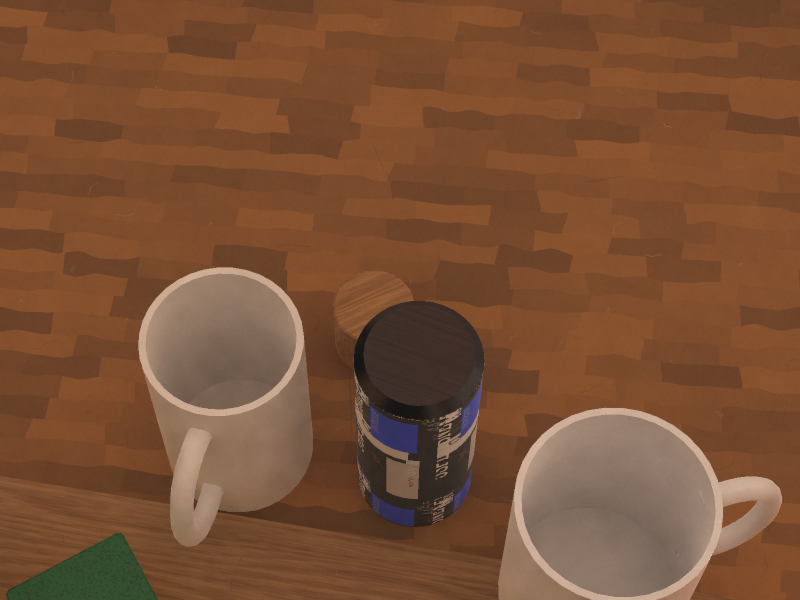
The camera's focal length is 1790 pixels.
Input: Give your best guess for how wide the can at pixel [417, 411] is. Give it in meters. Answer in a sentence.
Output: In reality, the can at pixel [417, 411] is 0.051 m wide.
Input: Depth estimate for the can at pixel [417, 411], please. Give it in meters. Answer in a sentence.
Output: The depth of the can at pixel [417, 411] is 0.713 m.
Input: Depth of the mug at pixel [621, 512] from the viewer (meters)? Answer in a sentence.
Output: The distance between the lens and the mug at pixel [621, 512] is 0.825 m.
